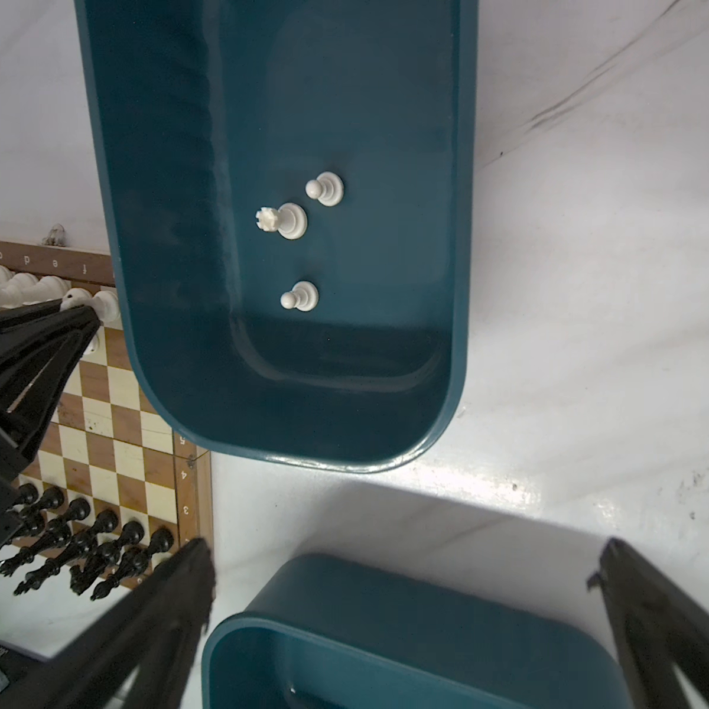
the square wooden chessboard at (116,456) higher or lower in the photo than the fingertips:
higher
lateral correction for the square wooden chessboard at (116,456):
left
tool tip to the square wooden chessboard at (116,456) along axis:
15.6 centimetres
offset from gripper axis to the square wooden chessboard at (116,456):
left: 20.1 centimetres and down: 11.2 centimetres
